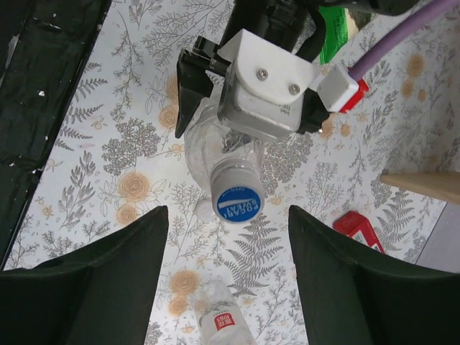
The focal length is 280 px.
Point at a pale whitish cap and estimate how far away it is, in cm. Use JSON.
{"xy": [237, 188], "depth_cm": 15.1}
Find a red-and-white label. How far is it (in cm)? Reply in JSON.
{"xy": [224, 320], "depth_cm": 36.7}
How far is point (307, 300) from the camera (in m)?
0.11
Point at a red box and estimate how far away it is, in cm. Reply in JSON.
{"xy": [353, 226], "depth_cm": 47.6}
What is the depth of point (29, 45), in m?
0.32
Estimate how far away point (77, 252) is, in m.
0.09
